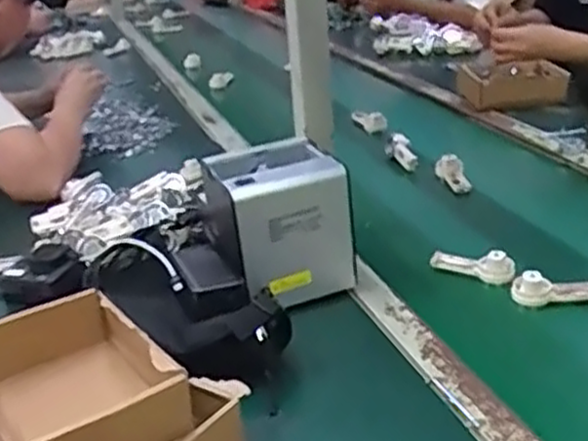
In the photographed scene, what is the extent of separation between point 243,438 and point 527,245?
55.1cm

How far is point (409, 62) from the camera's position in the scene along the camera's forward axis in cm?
200.9

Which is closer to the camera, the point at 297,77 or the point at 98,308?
the point at 98,308

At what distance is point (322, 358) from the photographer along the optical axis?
0.727 meters

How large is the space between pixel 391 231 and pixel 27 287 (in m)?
0.460

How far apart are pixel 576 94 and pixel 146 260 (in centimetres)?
95.4

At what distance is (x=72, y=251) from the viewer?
3.032 feet

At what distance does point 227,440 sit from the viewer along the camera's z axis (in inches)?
23.75

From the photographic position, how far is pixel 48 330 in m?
0.661

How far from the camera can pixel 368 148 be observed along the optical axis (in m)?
1.331

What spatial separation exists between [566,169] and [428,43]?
2.913ft

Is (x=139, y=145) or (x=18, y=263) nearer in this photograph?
(x=18, y=263)

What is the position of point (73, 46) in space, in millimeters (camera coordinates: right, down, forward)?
(-759, -600, 2610)

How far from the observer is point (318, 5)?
0.864 metres

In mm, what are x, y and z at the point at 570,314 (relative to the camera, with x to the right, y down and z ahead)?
(293, 99, 807)

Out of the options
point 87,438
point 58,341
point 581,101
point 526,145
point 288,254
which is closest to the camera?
point 87,438

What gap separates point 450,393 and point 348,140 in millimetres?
769

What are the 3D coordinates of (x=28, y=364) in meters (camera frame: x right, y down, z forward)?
(-0.234, 0.127, 0.668)

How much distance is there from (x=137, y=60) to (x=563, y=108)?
152.8 cm

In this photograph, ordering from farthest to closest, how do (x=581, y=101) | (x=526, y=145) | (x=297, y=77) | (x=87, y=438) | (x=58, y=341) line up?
(x=581, y=101)
(x=526, y=145)
(x=297, y=77)
(x=58, y=341)
(x=87, y=438)

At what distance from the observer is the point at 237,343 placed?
0.686 meters

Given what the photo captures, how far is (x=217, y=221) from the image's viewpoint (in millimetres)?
918
